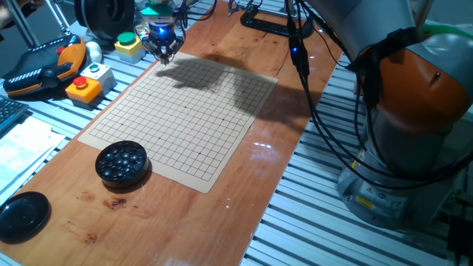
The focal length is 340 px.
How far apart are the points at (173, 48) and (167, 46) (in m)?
0.038
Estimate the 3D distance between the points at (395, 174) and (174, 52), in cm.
76.6
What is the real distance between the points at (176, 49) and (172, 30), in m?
0.078
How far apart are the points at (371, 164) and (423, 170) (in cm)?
9.3
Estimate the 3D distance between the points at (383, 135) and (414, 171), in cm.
8.8
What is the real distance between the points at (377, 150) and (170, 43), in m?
0.715
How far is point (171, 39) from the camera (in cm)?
107.4
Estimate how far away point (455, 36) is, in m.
0.548
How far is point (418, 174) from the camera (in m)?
0.651
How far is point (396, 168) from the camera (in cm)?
65.8
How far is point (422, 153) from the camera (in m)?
0.645
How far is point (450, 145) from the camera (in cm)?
64.7
